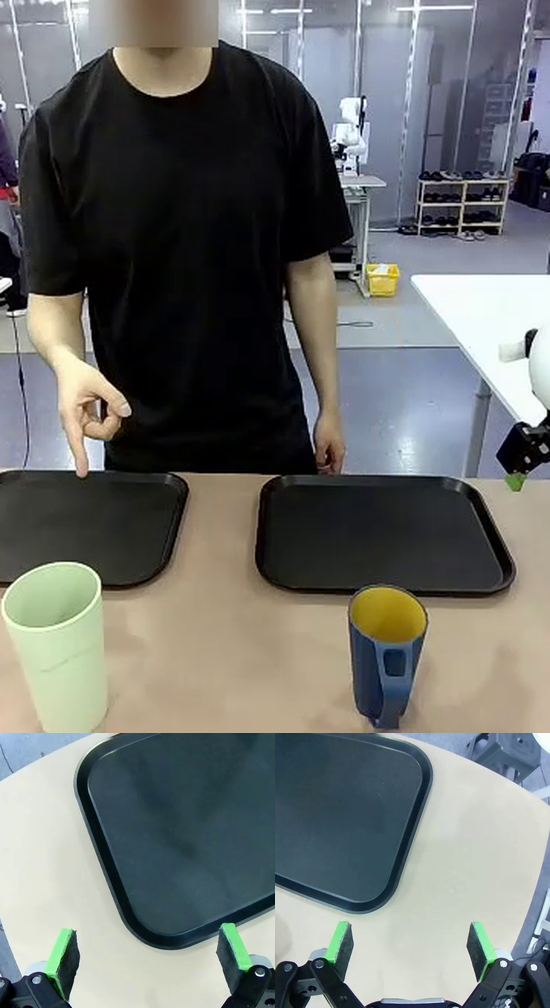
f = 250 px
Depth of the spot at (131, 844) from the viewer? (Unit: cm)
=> ~28.9 cm.
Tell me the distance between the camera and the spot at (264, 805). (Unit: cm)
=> ~27.5 cm.
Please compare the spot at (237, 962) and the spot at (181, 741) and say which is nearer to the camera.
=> The spot at (237, 962).
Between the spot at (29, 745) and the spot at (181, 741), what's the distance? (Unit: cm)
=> ~134.0 cm.
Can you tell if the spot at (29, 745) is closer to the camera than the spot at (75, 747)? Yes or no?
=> No.
